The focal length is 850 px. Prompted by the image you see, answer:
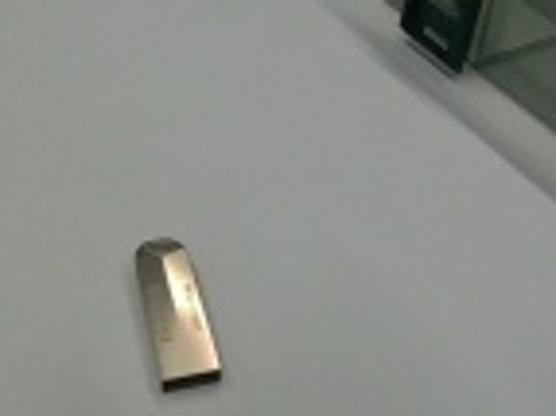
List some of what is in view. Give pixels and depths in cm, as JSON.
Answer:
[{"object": "small metal USB stick", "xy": [176, 312], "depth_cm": 17.8}]

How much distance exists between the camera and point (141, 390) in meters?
0.167

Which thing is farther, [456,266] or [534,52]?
[534,52]

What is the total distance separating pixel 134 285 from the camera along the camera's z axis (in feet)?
0.614

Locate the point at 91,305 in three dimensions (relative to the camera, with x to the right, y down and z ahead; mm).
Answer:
(-40, 21, 183)

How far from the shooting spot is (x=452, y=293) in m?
0.190

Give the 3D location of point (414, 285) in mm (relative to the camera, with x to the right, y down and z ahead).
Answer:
(31, 18, 191)

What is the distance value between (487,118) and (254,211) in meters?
0.078

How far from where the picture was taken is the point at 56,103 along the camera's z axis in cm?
23.5

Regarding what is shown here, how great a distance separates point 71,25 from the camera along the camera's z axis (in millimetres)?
263

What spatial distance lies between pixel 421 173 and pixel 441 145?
0.044 feet

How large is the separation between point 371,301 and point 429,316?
0.013 metres

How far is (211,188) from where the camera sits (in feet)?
0.695

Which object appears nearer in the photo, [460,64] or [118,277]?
[118,277]

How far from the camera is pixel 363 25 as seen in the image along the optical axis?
272mm

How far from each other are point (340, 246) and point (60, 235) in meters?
0.065

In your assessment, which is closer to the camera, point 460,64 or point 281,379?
point 281,379

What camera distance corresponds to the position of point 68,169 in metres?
0.215
